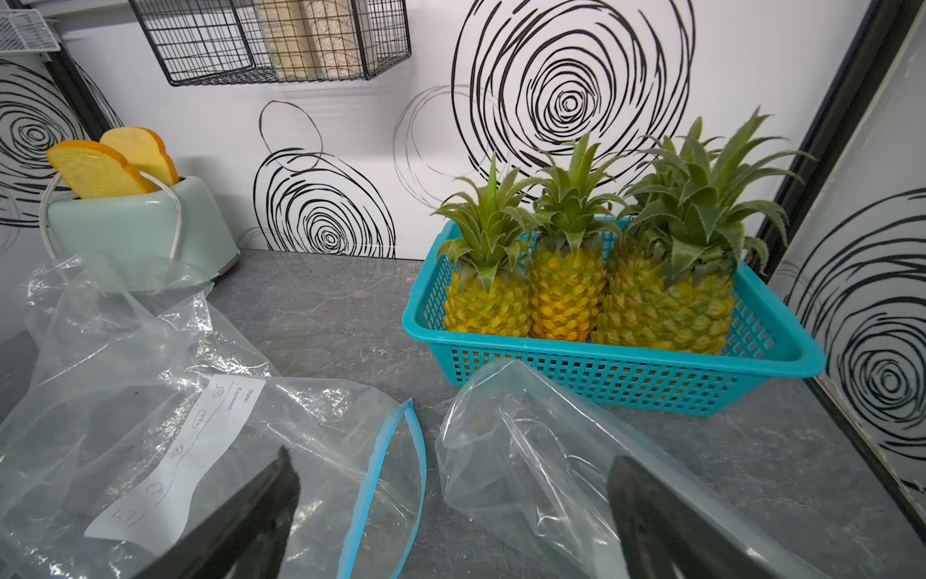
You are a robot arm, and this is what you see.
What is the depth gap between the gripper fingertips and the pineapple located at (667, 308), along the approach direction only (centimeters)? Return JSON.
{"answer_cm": 17.8}

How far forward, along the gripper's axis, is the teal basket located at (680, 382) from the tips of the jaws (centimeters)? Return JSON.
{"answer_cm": 16.4}

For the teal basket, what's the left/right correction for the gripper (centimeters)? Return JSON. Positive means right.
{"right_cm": 20.3}

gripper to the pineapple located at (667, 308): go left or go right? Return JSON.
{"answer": "right"}

